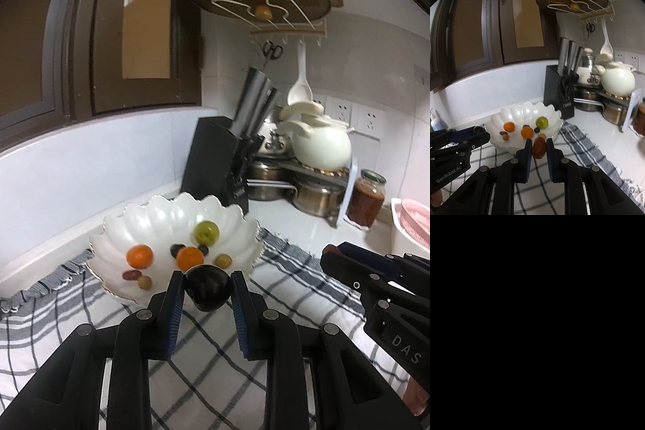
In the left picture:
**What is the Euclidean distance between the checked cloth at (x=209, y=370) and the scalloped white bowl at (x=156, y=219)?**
311 millimeters

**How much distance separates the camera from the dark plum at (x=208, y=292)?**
105 millimeters

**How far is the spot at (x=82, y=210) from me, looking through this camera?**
355 millimeters

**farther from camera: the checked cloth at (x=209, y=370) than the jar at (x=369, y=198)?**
No

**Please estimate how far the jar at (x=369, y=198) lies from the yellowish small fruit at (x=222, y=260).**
423 millimeters

